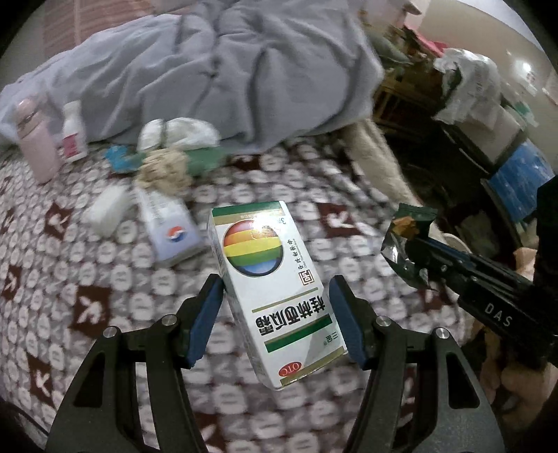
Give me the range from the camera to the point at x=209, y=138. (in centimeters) 22.4
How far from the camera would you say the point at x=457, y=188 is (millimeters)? 1080
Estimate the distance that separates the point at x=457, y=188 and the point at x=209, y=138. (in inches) 63.0
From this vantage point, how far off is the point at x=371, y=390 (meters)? 0.044
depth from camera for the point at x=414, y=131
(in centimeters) 105.9
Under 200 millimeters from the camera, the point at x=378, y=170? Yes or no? no
